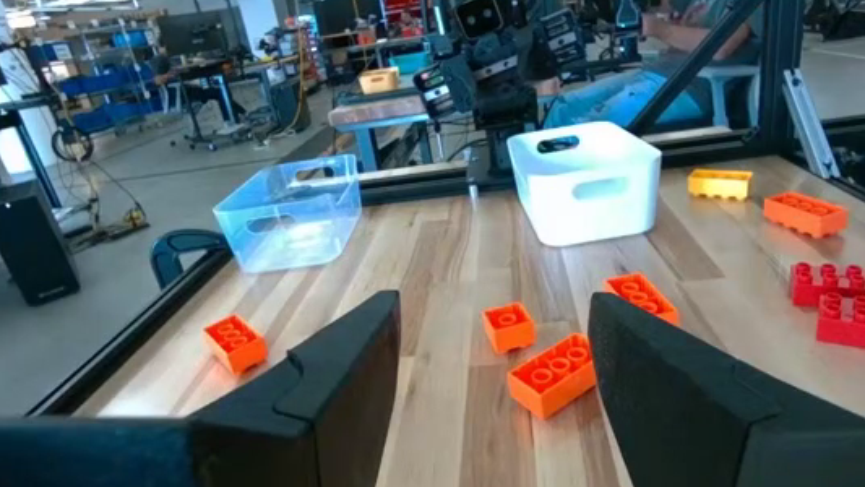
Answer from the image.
> Suppose the red block located at 859,327 is centered in the frame; which way should the camera turn to center the orange-red block located at 234,341 instead, right or left?
Left
> From the camera's view, the space between the red block located at 859,327 and the orange-red block located at 234,341 lies on which side of the orange-red block located at 234,341, left or right?
Right
